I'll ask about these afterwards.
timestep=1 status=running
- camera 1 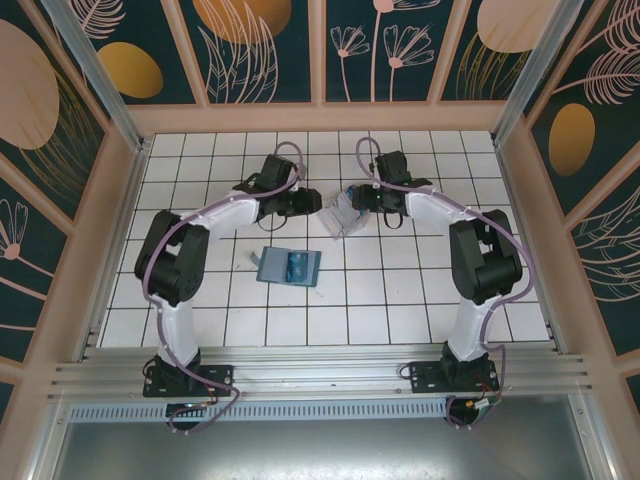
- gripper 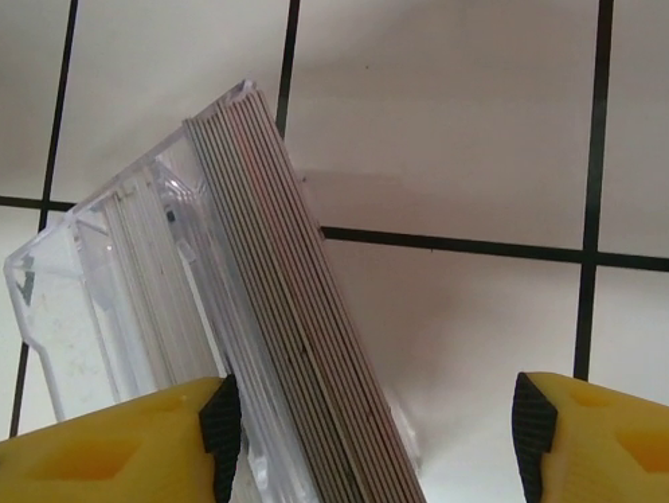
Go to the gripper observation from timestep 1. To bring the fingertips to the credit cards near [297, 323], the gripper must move 0.5 inches to the left, 0.7 inches up and 0.1 inches forward.
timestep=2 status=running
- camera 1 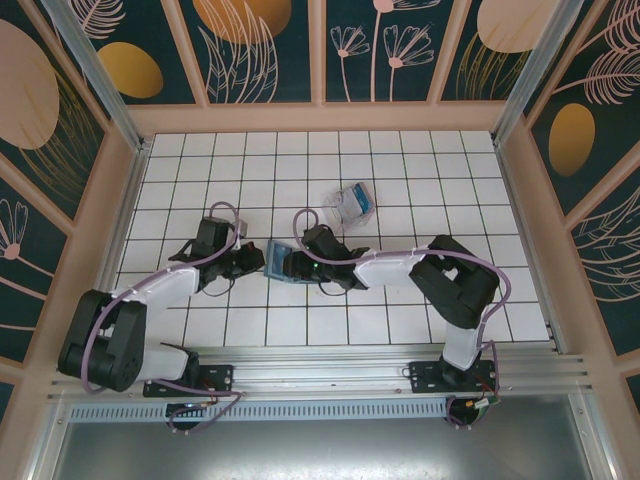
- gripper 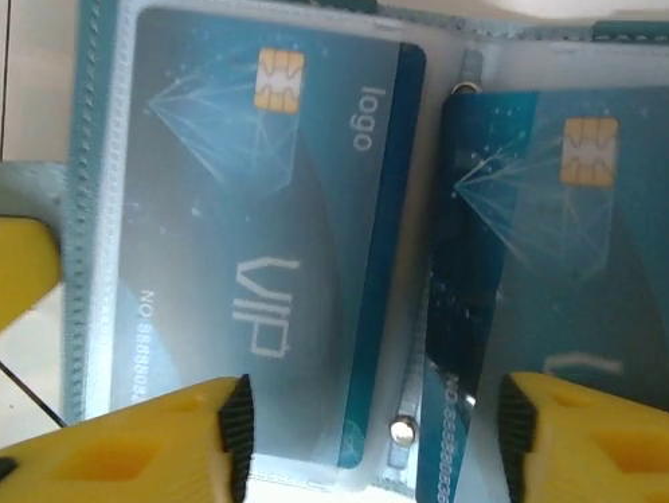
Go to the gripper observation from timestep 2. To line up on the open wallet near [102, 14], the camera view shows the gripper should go up.
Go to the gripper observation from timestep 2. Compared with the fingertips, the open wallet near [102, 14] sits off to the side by 2.0 inches to the left.
